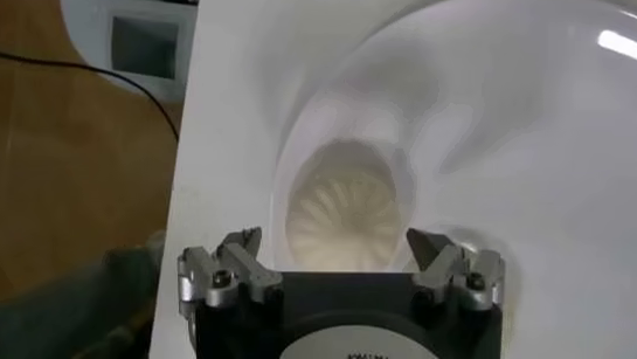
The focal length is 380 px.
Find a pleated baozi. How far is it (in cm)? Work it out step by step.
Position in the image: (343, 208)
Opposite edges: (286, 219), (399, 219)
Size in pixels = 399 - 286 = 113 px
Real size ≈ 7.2 cm
Distance = focal length · real size / size in pixels = 380 · 7.2 / 113 = 24.2 cm
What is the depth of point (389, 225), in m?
0.24
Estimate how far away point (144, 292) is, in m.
1.01
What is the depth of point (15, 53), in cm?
123.7
